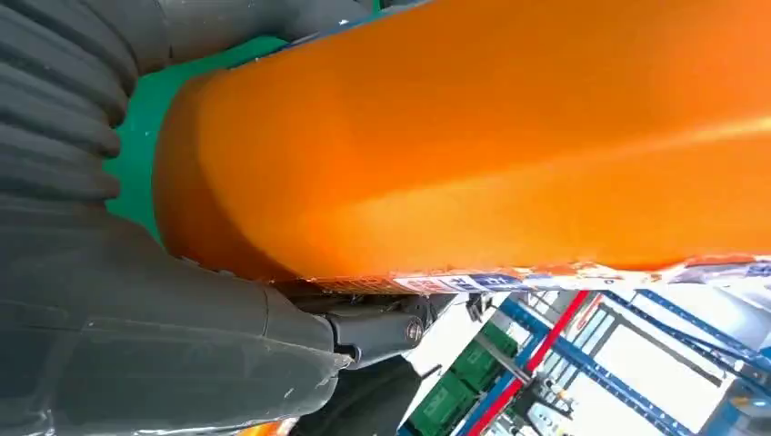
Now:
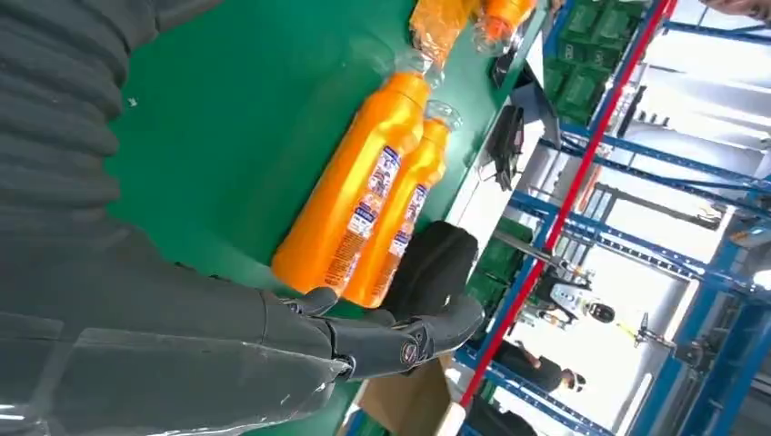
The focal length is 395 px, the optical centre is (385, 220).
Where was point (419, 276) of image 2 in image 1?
[341, 411]
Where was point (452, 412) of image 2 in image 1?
out of view
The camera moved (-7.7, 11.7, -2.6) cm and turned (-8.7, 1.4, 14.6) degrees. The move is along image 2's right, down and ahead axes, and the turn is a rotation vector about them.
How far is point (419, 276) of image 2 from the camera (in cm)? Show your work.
In image 1: (341, 411)
Lens distortion: small
Without the rotation = (341, 411) rotated by (8.7, -1.4, -14.6) degrees = (374, 348)
Disparity in y = 348 - 276 = 72 px
Pixels from centre = 348 - 220 = 128 px
Depth = (focal length * move down - pixels from centre * move ahead) / disparity = (395 * 11.7 - 128 * (-2.6)) / 72 = (4621.5 - (-332.8)) / 72 = 4954.3 / 72 = 68.8 cm
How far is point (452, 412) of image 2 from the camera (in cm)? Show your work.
In image 1: out of view, so can't triangulate
Depth by eye ≈ 65.3 cm
